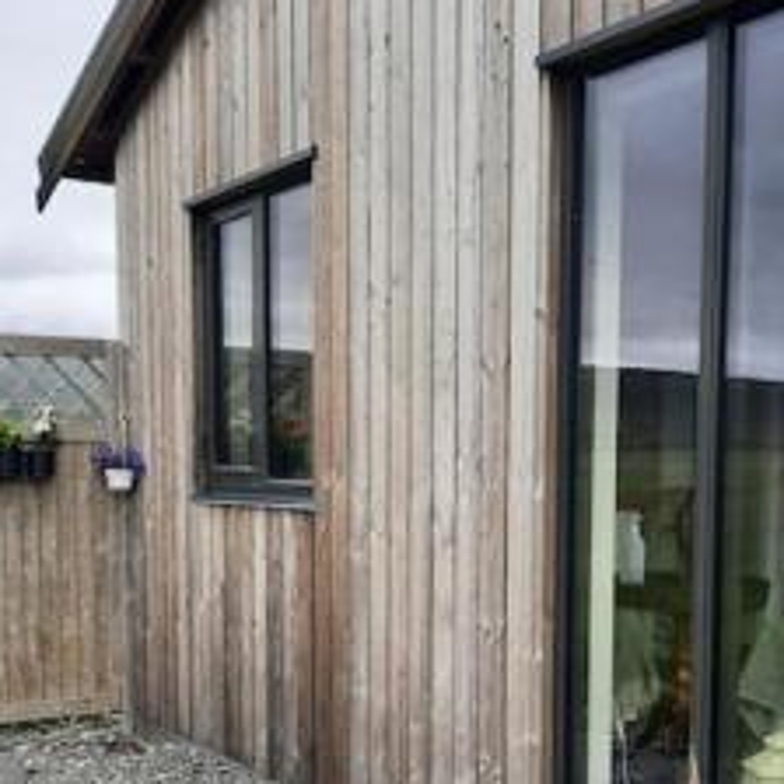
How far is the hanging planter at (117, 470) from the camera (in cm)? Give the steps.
Edge pixels: (92, 466), (145, 466)
Physical size ≈ 25.4 cm
Apparent size = 145 - 92 = 53 px
Focal length ≈ 1220 px
Distance from the camera = focal length · physical size / apparent size = 1220 · 25.4 / 53 = 584.7 cm
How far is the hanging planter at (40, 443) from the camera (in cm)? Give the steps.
Edge pixels: (46, 403), (38, 484)
Physical size ≈ 38.0 cm
Apparent size = √((46 - 38)² + (484 - 403)²) = 81 px
Distance from the camera = focal length · physical size / apparent size = 1220 · 38.0 / 81 = 572.3 cm
